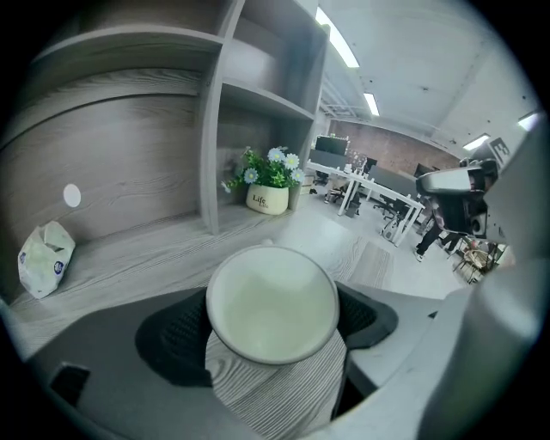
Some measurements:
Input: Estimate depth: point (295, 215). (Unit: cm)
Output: 39.9 cm.
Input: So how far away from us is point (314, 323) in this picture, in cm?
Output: 7.1 cm.
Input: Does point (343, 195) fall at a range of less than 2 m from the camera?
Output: No.
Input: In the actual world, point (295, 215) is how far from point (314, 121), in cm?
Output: 27.3 cm.
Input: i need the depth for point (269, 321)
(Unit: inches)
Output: 2.9 in.
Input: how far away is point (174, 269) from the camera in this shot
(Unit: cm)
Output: 16.8 cm.
